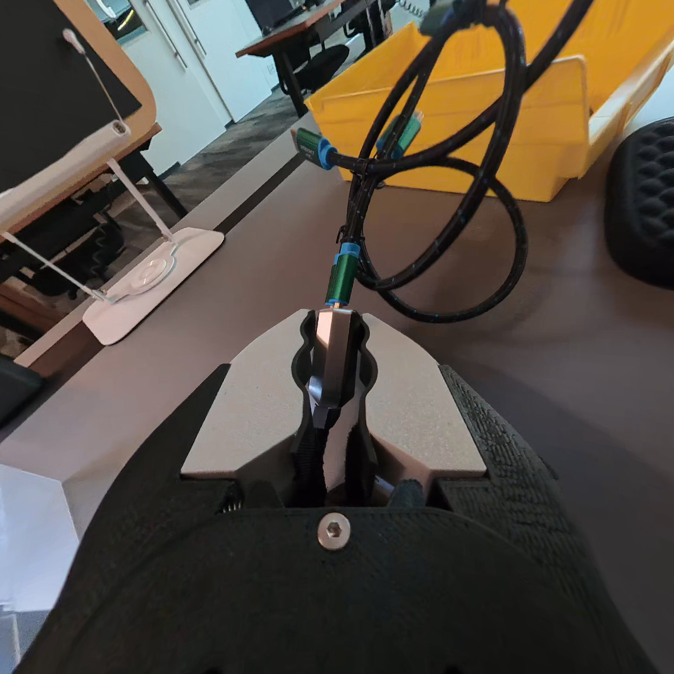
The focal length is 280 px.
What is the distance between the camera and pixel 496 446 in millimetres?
68

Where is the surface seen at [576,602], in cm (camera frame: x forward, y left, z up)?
(4.5, -3.8, -4.2)

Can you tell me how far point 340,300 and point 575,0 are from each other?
0.405 feet

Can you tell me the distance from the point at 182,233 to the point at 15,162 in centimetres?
22.4

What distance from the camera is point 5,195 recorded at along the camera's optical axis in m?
0.284

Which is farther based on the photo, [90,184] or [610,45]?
[90,184]

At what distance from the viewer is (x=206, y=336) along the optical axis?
0.309 meters

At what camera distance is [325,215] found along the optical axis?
371mm

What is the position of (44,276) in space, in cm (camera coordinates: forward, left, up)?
(152.6, 158.1, 32.9)

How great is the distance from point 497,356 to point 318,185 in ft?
1.225

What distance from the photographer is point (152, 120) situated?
0.363 meters

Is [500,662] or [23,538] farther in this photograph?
[23,538]

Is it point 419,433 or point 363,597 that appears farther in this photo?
point 419,433

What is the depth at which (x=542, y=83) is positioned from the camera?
0.590 feet

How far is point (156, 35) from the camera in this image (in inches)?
133.55

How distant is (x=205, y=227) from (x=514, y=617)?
0.570m

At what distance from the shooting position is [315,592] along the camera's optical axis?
4.3 cm

